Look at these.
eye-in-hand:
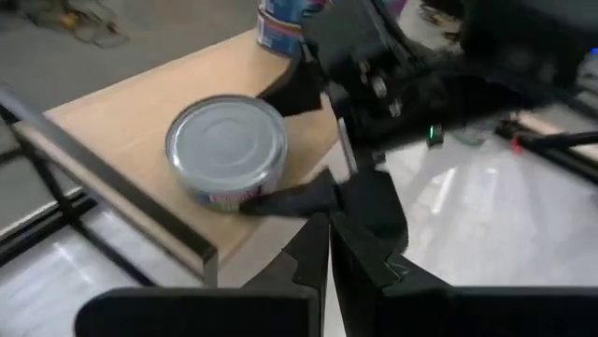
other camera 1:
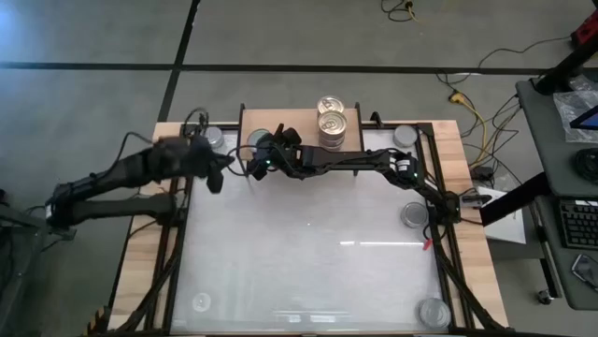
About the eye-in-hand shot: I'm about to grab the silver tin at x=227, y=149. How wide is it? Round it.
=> 8 cm
